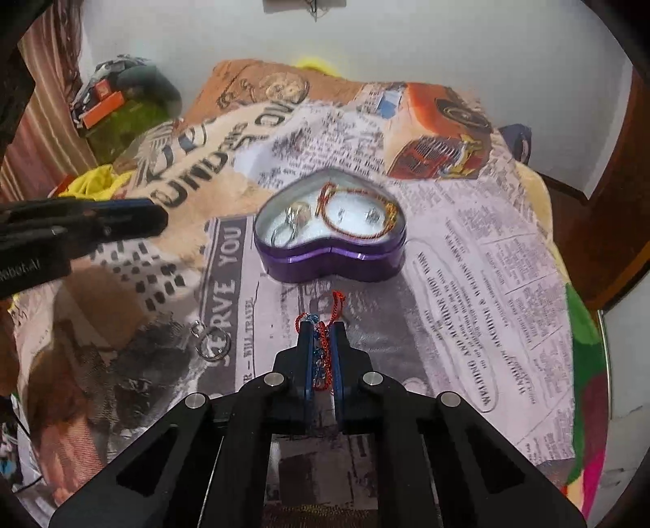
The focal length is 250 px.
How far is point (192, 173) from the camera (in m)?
0.21
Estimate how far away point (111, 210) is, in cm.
8.9
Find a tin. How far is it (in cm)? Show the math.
Location: (333, 264)
Edges: (254, 225), (405, 223)
Apparent size = sqrt((405 - 254)**2 + (225 - 223)**2) = 151 px
True size ~ 9.9 cm
Distance from the camera = focal length * true size / apparent size = 250 * 9.9 / 151 = 16.4 cm
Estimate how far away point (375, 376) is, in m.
0.08
